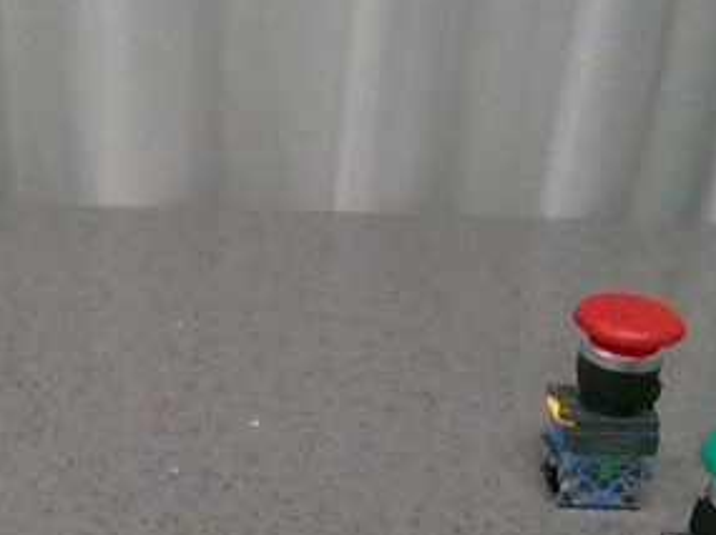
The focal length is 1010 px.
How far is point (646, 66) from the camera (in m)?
0.647
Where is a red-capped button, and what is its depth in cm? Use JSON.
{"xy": [624, 322], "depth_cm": 35.1}
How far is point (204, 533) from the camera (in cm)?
36.8
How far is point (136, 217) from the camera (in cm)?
66.4
